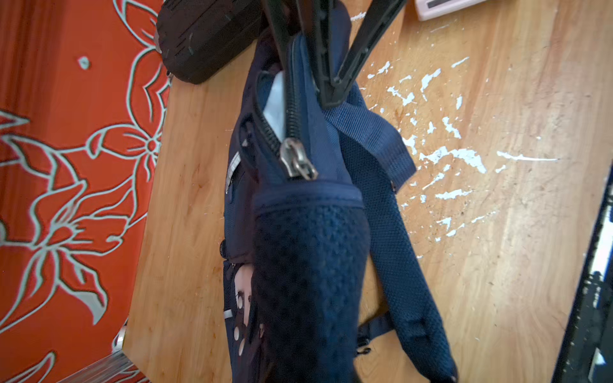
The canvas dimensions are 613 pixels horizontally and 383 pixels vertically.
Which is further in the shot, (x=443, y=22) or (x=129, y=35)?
(x=129, y=35)

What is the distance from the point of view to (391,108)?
0.973 feet

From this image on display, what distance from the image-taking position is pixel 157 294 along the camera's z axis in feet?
1.590

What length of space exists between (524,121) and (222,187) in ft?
1.487

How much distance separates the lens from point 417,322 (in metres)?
0.253

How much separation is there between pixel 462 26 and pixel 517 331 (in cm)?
33.7

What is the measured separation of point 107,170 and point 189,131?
0.188 metres

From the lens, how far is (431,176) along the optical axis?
0.896 ft

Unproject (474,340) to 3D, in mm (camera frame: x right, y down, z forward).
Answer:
(188, 169, 248)

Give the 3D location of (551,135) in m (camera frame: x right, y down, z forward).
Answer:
(0.257, -0.049, 0.229)

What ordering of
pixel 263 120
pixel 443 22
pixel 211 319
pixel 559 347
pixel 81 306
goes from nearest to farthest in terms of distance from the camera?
pixel 263 120, pixel 559 347, pixel 443 22, pixel 211 319, pixel 81 306

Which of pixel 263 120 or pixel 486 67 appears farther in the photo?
pixel 486 67

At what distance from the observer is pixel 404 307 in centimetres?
25.9

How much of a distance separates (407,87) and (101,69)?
55.7 centimetres

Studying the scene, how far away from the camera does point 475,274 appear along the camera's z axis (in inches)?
9.84

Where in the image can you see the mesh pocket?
(308,265)

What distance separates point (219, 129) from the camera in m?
0.428

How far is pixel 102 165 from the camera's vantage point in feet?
1.466
